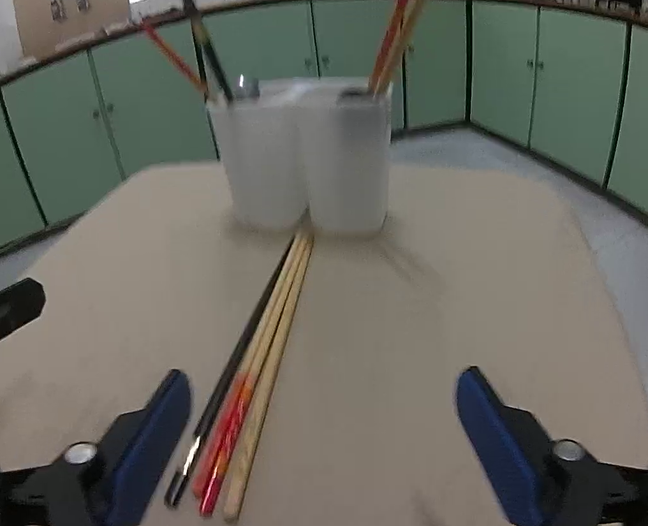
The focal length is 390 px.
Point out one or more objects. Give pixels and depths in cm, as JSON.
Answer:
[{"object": "white two-compartment utensil holder", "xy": [308, 157], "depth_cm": 30.5}, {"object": "beige table", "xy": [388, 317], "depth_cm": 25.8}]

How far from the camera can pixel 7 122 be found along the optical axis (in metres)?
1.155

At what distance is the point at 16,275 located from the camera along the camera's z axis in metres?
1.279

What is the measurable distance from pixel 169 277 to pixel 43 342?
5.04 inches

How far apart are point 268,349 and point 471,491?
14.8cm

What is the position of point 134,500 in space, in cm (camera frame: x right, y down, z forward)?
(-3.9, 4.9, 6.4)

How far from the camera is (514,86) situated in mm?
1592

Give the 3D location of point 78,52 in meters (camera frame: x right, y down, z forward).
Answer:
(-0.961, -0.826, 1.151)

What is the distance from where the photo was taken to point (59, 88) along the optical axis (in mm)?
1190

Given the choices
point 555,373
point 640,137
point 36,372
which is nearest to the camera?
point 555,373

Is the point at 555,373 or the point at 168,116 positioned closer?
the point at 555,373

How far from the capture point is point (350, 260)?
313 mm

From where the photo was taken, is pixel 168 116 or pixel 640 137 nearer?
pixel 640 137

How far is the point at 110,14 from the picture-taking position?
1277 mm

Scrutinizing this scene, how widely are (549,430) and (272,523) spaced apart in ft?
0.495

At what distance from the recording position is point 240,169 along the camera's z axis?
0.326 metres

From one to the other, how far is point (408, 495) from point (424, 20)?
1.993 metres

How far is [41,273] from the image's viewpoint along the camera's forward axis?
1.130 ft
